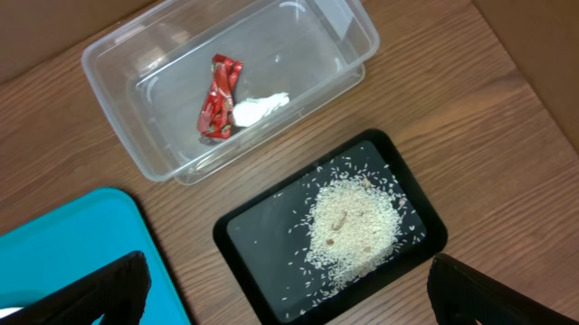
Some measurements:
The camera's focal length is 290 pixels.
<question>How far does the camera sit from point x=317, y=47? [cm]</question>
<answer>Close to 44.2 centimetres.</answer>
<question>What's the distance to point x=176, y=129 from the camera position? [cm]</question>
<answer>Somewhere near 43.3 centimetres.</answer>
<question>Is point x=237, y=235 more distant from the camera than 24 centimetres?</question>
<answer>Yes</answer>
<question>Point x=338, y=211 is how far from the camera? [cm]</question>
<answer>Roughly 42.2 centimetres from the viewpoint.</answer>
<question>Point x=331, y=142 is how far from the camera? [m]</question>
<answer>About 0.435 metres.</answer>
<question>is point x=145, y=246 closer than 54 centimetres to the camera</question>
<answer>Yes</answer>
